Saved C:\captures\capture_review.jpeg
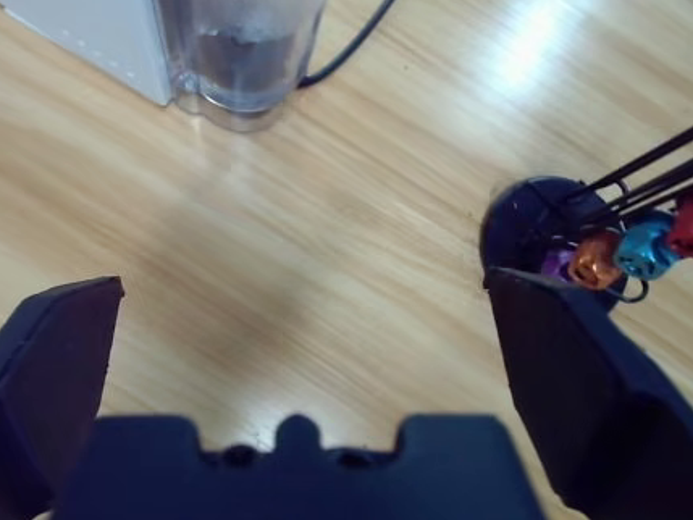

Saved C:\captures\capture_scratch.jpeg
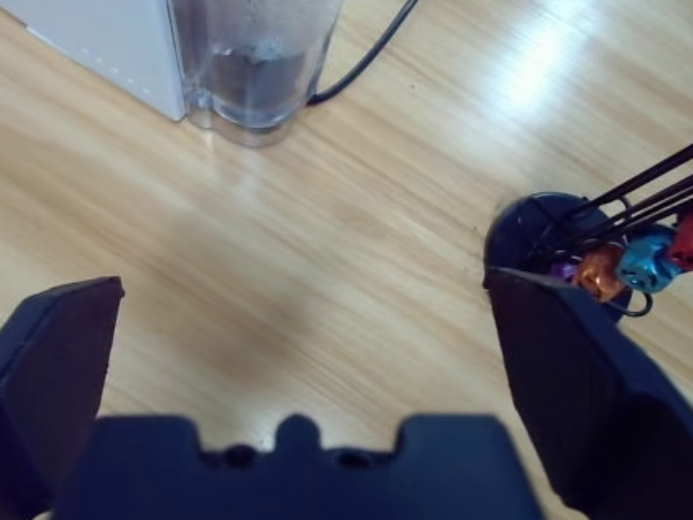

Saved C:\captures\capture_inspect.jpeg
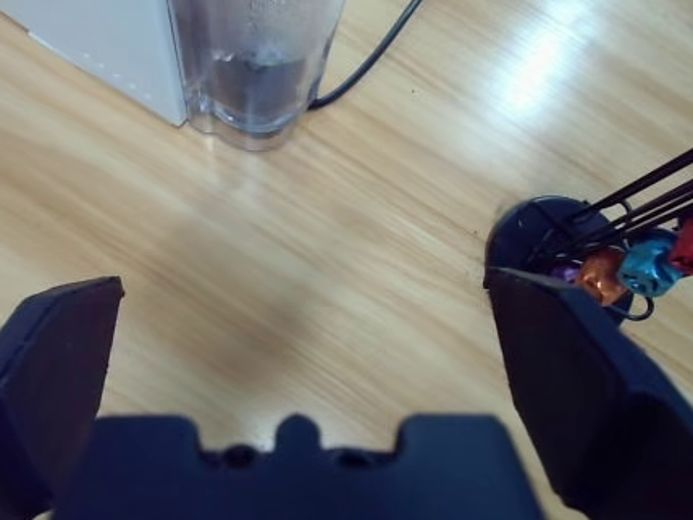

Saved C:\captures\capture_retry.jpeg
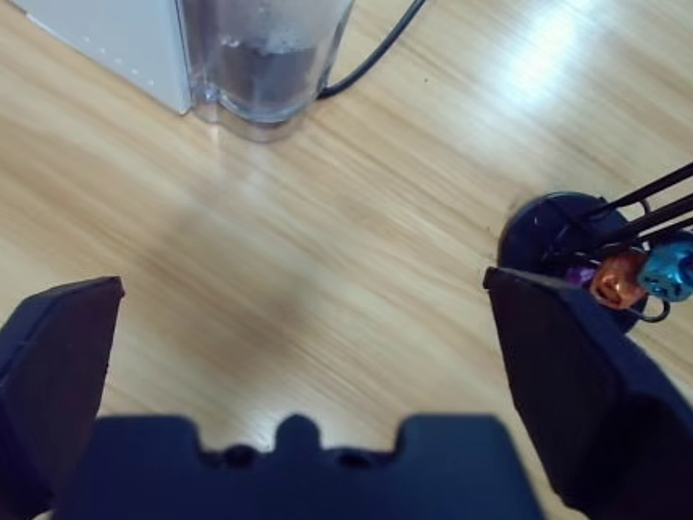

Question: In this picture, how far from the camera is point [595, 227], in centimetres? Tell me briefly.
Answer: Depth: 35.7 centimetres.

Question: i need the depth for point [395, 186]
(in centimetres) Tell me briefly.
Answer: 34.3 centimetres or so.

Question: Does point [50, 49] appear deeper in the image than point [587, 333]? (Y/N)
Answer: Y

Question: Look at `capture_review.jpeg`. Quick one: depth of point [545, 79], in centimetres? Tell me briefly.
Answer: Looks like 40.0 centimetres.

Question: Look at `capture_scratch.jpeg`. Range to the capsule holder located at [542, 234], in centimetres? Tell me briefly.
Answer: Approximately 36.0 centimetres.

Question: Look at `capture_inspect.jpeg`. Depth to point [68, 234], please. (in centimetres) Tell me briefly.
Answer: 29.3 centimetres or so.

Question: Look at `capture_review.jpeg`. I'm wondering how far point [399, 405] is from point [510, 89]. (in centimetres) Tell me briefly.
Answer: Looks like 25.3 centimetres.

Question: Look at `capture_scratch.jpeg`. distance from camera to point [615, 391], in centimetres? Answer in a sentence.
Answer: Point [615, 391] sits about 7.9 centimetres away.

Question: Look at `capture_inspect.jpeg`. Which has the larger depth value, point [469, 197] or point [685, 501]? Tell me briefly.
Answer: Point [469, 197], I'd say.

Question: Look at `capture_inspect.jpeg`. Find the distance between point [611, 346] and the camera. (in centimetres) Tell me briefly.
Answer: Close to 8.7 centimetres.

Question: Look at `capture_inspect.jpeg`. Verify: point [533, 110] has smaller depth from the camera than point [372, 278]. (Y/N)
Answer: N

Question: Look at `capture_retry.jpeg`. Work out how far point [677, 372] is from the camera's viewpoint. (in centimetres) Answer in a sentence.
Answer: That's 35.8 centimetres.

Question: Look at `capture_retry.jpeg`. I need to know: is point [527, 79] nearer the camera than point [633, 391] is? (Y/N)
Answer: N

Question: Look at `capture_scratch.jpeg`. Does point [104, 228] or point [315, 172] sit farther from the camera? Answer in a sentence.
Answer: That's point [315, 172].

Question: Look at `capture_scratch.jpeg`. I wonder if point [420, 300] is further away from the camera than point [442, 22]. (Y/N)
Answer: N

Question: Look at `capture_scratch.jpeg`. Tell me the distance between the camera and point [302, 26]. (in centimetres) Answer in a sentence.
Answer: That's 24.4 centimetres.

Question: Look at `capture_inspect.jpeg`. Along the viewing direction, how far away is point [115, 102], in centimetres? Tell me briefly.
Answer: Maybe 32.6 centimetres.

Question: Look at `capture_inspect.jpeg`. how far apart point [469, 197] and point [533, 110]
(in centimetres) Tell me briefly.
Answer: About 9.7 centimetres apart.

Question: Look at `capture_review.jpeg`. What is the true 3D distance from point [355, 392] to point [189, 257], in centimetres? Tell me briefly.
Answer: Close to 13.8 centimetres.

